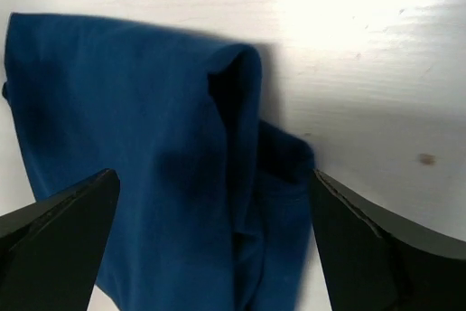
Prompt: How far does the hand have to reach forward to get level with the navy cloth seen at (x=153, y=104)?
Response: 41 mm

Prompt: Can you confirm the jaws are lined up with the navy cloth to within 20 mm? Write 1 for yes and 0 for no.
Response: 0

